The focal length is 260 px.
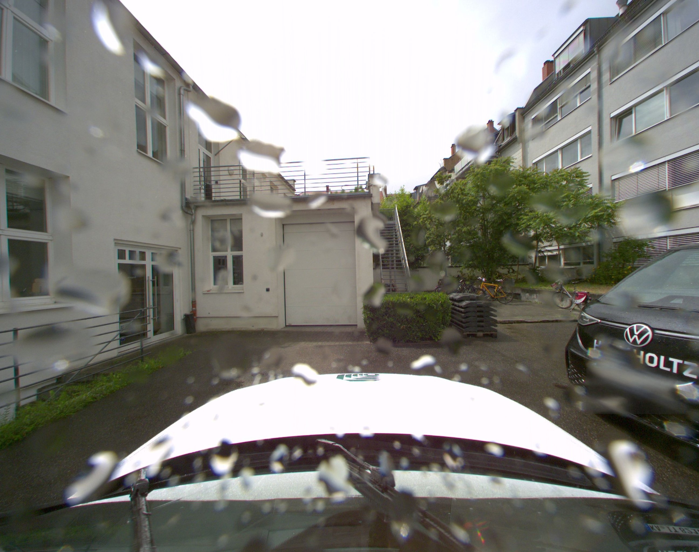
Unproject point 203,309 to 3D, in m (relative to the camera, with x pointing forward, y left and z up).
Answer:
(8.24, 4.76, -1.07)

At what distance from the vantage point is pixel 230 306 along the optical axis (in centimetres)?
816

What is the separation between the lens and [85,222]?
5233 mm

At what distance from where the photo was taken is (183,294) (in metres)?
7.97

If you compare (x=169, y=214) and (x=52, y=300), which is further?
(x=169, y=214)

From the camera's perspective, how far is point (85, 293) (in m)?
5.21

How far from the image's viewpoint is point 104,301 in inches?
219

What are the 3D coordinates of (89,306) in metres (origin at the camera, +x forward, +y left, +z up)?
(5.27, 5.34, -0.63)

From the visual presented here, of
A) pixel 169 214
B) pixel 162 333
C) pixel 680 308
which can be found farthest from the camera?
pixel 162 333

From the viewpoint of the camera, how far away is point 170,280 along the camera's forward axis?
26.8ft

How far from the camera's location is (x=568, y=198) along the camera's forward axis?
1148 centimetres

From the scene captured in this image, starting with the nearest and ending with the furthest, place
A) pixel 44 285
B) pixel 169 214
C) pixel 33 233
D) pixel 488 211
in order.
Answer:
pixel 33 233
pixel 44 285
pixel 169 214
pixel 488 211

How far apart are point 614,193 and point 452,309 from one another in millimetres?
12976

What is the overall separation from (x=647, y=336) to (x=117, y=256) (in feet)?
29.1

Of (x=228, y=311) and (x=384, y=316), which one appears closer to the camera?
(x=384, y=316)

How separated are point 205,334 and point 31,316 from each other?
3.93 metres

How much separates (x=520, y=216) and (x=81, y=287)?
15.4m

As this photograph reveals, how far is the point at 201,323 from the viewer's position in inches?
326

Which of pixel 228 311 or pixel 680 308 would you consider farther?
pixel 228 311

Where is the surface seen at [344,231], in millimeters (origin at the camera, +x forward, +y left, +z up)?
(8630, 327, 1386)

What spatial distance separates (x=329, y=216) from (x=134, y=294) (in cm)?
667

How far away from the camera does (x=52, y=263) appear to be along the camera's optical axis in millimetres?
5572

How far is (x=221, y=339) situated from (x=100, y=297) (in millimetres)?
3117
